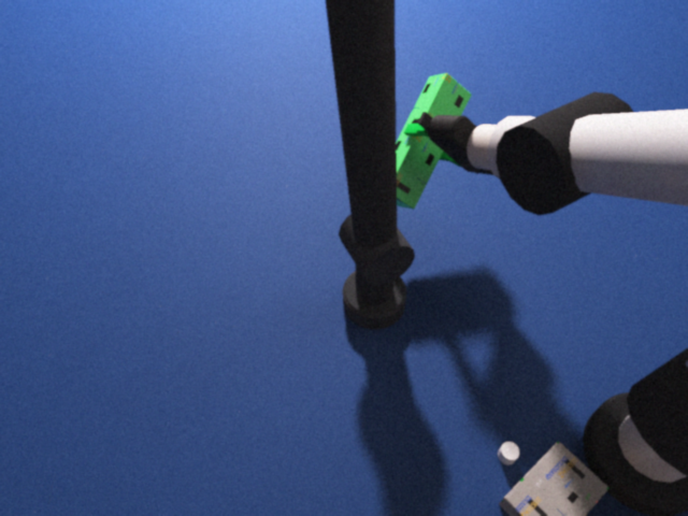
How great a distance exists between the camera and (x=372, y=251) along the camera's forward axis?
0.54 meters

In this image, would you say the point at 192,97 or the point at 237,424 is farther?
the point at 192,97

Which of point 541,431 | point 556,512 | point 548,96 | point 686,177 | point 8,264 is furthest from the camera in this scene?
point 548,96

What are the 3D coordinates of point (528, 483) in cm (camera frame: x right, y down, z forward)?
(18.5, 22.6, 51.2)

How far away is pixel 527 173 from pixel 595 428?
27.9 cm

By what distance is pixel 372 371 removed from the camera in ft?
2.04

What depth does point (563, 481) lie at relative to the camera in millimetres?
512

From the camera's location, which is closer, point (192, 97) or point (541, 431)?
point (541, 431)

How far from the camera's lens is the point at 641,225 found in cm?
75.1

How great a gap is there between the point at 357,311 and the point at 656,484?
1.169 ft

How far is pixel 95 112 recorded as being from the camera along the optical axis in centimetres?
96.1

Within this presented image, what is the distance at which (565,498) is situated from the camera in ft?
1.65

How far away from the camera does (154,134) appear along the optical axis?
91.5 centimetres

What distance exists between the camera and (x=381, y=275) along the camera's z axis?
56.8cm

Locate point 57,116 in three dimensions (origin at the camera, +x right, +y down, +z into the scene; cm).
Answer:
(-53.9, -26.6, 95.7)

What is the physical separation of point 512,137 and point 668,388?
0.26m

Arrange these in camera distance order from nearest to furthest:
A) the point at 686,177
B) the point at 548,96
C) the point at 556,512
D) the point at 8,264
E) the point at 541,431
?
the point at 686,177
the point at 556,512
the point at 541,431
the point at 8,264
the point at 548,96

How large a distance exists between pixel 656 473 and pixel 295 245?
19.92 inches

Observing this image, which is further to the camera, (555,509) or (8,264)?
(8,264)

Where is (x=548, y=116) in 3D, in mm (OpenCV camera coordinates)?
(192, -132, 477)

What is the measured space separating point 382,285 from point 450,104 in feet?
0.85

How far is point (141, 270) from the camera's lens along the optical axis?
0.73m

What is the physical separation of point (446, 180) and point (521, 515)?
0.50m
